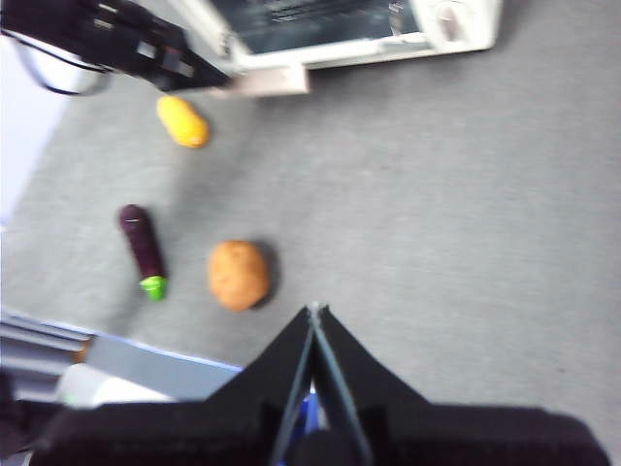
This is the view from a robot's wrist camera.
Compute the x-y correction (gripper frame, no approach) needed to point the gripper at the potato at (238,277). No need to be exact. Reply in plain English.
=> The in-plane displacement from the gripper axis to the potato at (238,277) amounts to 9 cm left and 15 cm down.
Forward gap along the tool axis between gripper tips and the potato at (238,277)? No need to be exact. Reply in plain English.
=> The potato at (238,277) lies ahead of the gripper tips, along the gripper axis, by 32 cm.
